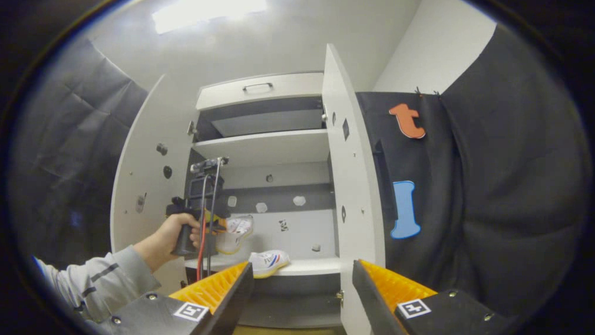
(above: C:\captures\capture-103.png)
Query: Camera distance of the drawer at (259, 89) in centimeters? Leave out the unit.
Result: 65.0
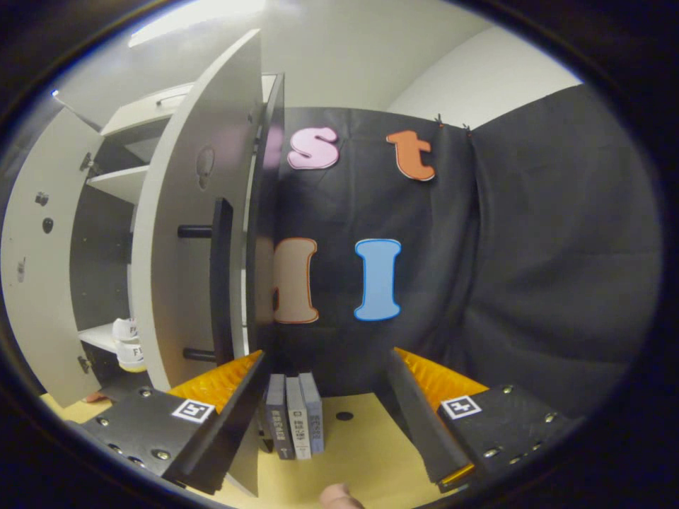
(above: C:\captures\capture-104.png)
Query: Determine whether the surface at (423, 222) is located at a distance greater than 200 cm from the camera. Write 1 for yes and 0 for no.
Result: 0
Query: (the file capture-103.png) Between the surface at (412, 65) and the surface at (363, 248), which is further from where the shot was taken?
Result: surface at (412, 65)
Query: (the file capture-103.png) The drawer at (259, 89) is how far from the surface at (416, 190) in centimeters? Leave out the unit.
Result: 89.2
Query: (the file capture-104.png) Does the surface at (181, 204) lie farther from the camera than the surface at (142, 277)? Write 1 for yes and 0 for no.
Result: 1
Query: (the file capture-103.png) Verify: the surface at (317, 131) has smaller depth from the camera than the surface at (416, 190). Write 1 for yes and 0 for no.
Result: 1
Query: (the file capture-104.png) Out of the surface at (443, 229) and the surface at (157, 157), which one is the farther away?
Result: surface at (443, 229)
